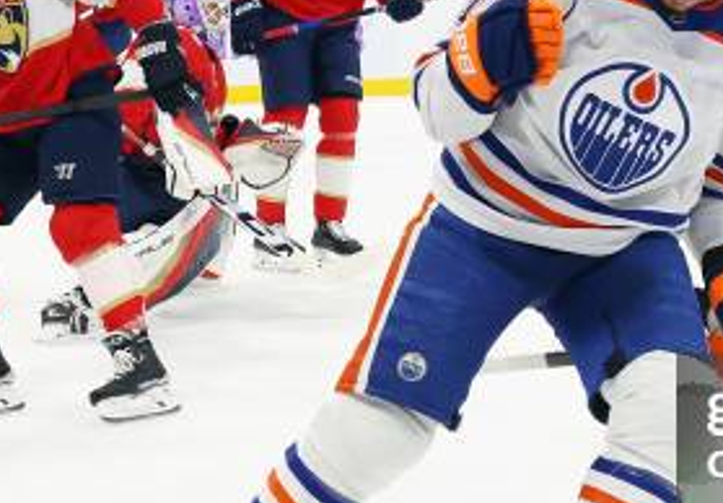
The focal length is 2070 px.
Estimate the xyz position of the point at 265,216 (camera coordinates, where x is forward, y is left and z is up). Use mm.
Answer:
(6504, 298, 109)

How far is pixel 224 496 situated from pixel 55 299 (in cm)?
171

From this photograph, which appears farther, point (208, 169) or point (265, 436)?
point (208, 169)

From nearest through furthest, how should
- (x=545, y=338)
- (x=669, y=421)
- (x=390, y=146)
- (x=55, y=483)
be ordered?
(x=669, y=421)
(x=55, y=483)
(x=545, y=338)
(x=390, y=146)

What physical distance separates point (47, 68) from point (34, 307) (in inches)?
60.4

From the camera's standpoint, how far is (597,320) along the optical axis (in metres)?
2.76

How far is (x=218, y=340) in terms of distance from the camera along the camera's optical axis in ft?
17.6

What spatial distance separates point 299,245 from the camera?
21.2ft

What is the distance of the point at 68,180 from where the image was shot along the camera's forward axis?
174 inches

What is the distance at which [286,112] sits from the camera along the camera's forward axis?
6549 millimetres

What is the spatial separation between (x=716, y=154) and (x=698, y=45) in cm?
20

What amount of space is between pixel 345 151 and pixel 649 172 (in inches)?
152

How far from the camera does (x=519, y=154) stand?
2.73 m

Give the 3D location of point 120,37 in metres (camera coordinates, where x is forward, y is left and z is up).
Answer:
(6.30, 0.72, 0.64)

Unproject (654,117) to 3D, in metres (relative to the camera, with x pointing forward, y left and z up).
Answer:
(2.65, -0.38, 0.17)

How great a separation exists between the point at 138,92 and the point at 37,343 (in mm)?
984

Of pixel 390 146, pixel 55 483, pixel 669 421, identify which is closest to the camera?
pixel 669 421

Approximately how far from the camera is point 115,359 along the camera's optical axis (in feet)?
14.9

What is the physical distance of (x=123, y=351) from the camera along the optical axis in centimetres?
452

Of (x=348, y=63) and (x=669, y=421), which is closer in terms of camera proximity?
(x=669, y=421)

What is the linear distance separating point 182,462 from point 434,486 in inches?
21.1

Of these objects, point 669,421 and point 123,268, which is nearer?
point 669,421

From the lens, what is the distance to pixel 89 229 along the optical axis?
4.48 metres
